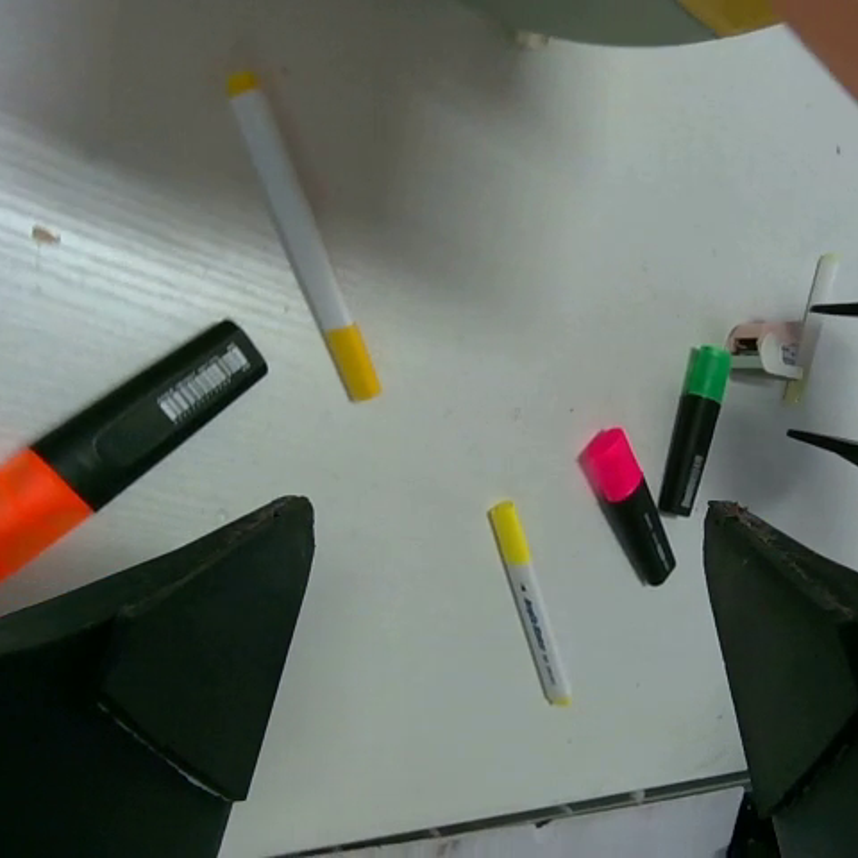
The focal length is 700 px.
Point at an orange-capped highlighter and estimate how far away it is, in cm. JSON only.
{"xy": [81, 465], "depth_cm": 20.9}
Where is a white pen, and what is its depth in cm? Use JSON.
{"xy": [504, 522], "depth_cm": 33.9}
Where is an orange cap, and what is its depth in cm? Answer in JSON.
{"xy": [25, 508], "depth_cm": 20.1}
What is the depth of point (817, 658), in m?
0.089
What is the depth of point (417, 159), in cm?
29.3
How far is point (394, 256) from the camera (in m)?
0.290
